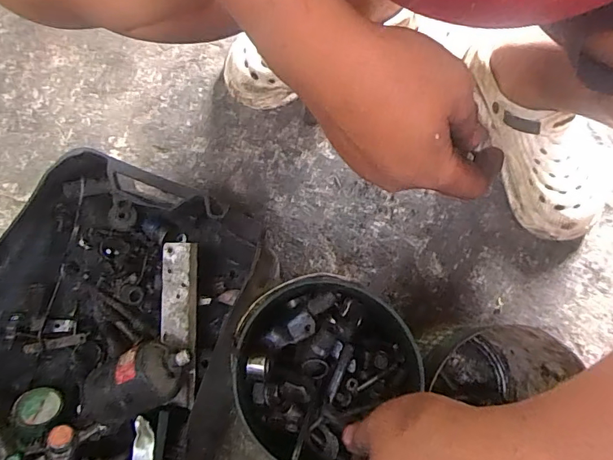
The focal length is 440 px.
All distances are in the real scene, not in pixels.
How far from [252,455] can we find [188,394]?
4.51 inches

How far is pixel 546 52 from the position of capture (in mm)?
533

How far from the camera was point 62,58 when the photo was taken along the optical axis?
690 millimetres

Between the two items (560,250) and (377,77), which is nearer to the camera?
(377,77)

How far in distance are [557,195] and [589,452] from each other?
1.518 feet

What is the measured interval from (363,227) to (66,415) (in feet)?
1.455

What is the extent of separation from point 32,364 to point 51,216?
0.196 meters

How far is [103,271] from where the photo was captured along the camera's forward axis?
59.8cm

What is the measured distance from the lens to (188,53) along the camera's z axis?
0.694 meters

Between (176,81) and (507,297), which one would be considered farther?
(176,81)

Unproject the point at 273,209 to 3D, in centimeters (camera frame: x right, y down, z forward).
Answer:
(-4.7, -3.0, 64.0)

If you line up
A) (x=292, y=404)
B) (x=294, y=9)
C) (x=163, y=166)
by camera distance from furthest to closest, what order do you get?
(x=163, y=166) > (x=292, y=404) > (x=294, y=9)

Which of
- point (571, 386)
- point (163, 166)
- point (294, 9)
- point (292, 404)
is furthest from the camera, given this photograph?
point (163, 166)

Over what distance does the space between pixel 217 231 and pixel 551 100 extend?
0.449m

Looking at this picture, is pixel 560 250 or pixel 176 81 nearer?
pixel 560 250

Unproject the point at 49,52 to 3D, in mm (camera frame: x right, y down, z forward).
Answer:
(-401, -276, 695)

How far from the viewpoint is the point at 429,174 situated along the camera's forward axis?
0.268 m

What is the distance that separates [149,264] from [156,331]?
3.56 inches

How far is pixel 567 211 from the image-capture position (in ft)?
1.883

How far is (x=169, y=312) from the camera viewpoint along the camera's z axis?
573 mm

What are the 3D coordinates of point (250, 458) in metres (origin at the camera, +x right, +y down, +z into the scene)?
(-0.072, 0.293, 0.571)

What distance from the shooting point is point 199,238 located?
0.616 metres

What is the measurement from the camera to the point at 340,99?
25.0 cm
